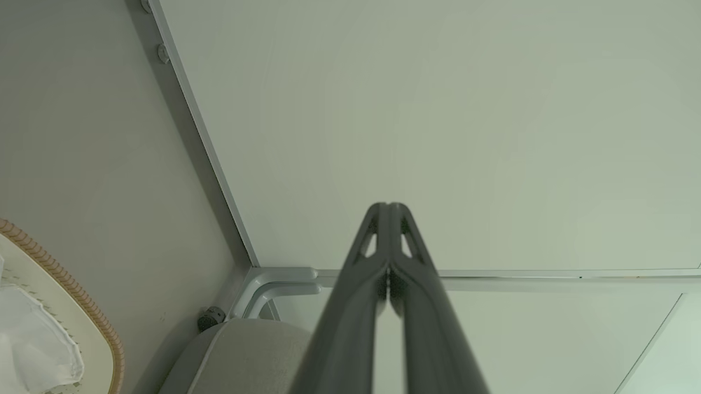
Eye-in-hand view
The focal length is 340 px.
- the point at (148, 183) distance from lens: 681 millimeters
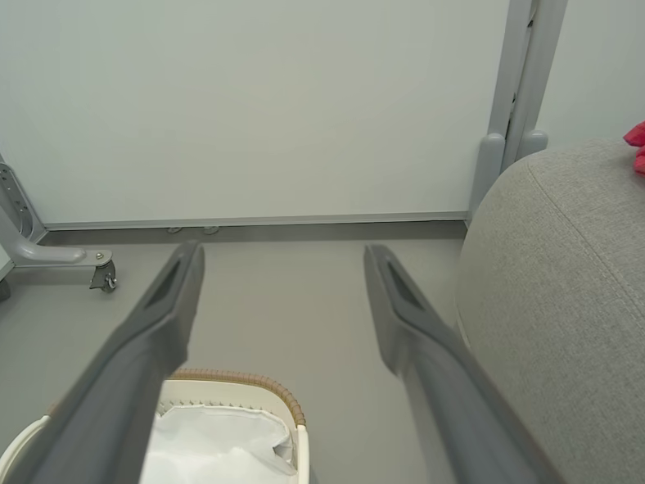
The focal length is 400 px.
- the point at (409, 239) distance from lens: 868 millimeters
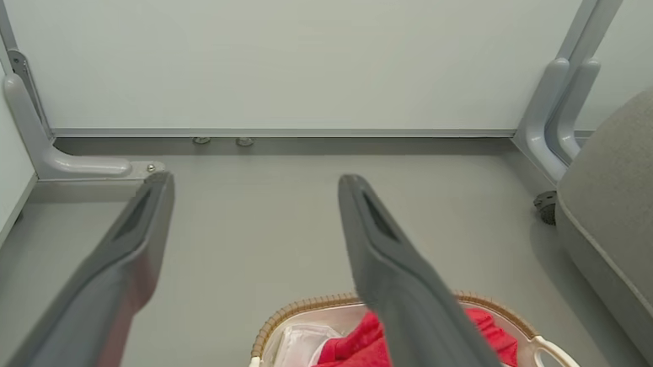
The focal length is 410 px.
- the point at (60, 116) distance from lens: 669 millimeters
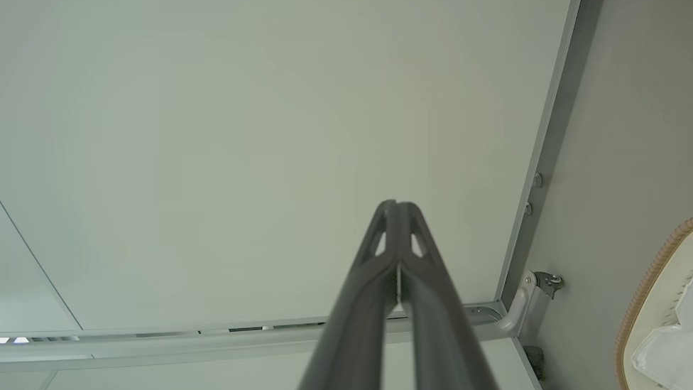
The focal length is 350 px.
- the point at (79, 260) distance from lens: 832 millimeters
